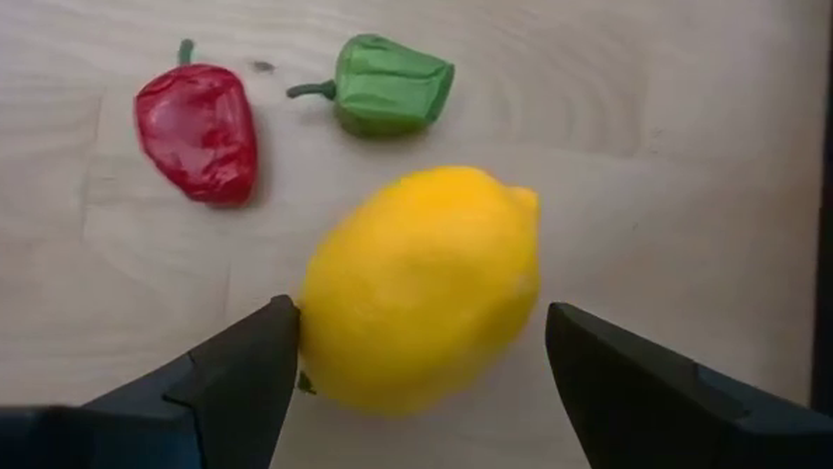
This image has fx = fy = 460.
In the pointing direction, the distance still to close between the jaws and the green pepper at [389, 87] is 3.1 cm.
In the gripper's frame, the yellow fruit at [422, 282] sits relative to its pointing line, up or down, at 1.2 cm up.
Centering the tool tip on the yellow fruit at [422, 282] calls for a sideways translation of 0.3 cm to the left.
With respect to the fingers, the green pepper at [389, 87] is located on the left.
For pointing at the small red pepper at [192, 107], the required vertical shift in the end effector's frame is up.
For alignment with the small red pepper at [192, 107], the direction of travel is left.
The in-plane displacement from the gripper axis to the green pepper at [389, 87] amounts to 1.0 cm to the left and 5.1 cm up.
